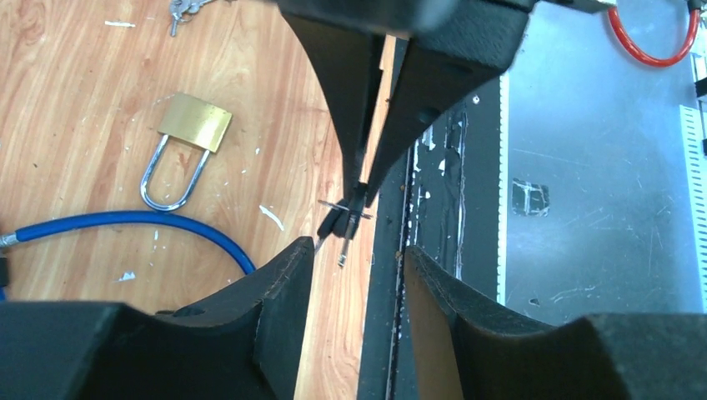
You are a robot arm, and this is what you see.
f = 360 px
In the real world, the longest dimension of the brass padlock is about 11 centimeters.
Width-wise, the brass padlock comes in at 5 centimeters.
